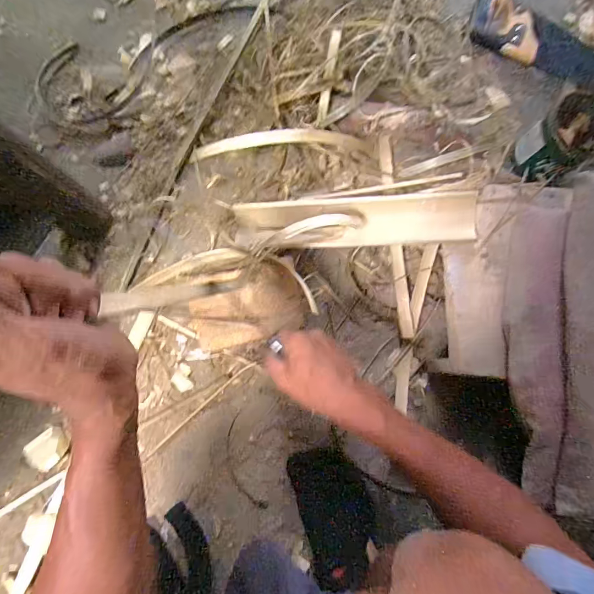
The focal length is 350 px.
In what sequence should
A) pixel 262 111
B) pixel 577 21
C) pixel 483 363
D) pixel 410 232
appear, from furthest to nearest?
pixel 577 21, pixel 262 111, pixel 410 232, pixel 483 363

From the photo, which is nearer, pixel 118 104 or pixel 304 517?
pixel 304 517

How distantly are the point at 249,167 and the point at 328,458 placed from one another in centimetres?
48.5

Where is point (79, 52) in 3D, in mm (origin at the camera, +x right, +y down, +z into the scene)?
(-379, -426, 605)

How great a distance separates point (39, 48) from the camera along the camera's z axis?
59.6 cm

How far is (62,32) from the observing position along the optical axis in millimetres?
606

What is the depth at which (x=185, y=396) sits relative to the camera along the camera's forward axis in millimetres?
525

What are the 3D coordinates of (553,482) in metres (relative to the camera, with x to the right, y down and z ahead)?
(0.302, 0.219, 0.410)

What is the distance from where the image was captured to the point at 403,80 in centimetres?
58.5

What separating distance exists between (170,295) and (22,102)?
401 millimetres

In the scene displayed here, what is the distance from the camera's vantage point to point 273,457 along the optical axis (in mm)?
521

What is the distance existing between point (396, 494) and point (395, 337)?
0.220 metres

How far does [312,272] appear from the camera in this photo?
0.559 m

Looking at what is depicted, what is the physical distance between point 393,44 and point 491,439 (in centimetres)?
59.3

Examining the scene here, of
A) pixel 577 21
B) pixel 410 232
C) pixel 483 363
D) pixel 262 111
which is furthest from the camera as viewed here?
pixel 577 21

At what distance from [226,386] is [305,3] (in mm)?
642

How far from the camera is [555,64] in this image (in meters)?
0.592

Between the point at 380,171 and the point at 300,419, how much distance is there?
43.0 cm

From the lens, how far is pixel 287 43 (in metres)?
0.534

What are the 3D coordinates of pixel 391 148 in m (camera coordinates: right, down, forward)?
(0.164, -0.258, 0.602)

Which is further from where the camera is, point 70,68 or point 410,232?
point 70,68

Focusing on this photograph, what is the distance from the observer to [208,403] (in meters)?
0.528
